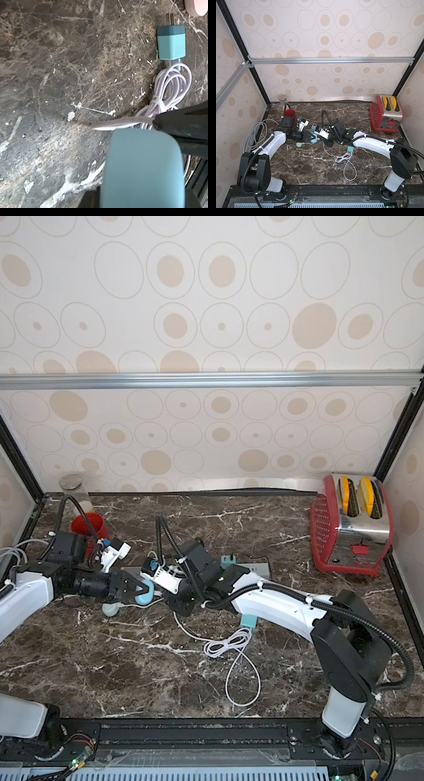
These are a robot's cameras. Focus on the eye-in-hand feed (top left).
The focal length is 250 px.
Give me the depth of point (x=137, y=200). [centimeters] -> 7.7
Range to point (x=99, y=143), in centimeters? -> 28.2
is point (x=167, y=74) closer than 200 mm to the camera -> No
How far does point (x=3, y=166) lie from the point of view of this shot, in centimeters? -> 21.3
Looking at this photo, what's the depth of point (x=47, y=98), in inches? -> 9.2
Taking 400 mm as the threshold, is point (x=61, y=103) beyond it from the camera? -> No
